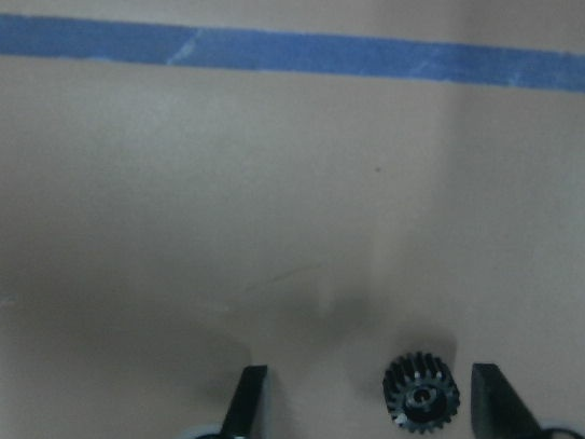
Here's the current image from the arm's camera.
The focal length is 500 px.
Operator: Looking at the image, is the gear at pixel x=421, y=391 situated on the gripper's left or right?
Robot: right
